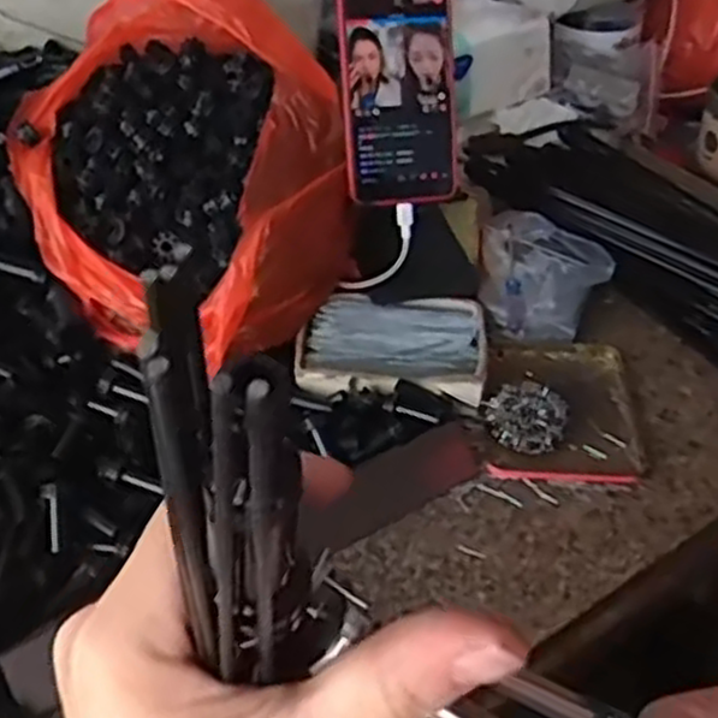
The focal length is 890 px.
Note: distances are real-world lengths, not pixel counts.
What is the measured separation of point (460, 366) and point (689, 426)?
6.28 inches

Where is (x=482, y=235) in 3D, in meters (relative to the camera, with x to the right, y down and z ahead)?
(0.098, -0.099, 0.697)

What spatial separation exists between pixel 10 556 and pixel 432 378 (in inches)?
10.84

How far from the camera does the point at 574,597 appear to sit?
1.684 feet

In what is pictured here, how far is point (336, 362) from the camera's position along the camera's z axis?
596mm

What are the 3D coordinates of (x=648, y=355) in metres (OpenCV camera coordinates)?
(0.214, -0.004, 0.657)

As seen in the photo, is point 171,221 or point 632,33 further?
point 632,33

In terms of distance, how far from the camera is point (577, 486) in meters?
0.565

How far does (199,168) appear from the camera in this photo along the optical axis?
61.4 centimetres

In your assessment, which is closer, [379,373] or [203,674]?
[203,674]

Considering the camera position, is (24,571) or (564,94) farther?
(564,94)

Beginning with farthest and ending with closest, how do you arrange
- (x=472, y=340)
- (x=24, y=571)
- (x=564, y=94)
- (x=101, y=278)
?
(x=564, y=94), (x=472, y=340), (x=101, y=278), (x=24, y=571)

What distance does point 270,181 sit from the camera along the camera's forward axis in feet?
1.942

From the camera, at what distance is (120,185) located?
606mm

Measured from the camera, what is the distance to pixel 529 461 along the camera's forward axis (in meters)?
0.576

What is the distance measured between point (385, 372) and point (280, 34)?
259 mm

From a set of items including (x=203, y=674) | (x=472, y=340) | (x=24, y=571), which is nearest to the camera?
(x=203, y=674)

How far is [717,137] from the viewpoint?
2.823 feet

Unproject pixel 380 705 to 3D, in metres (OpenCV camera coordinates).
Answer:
(0.004, 0.068, 0.184)

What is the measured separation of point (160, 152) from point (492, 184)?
0.996 ft

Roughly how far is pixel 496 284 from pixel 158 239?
251mm

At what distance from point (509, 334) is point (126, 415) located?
277 millimetres

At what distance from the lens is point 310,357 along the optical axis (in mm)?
615
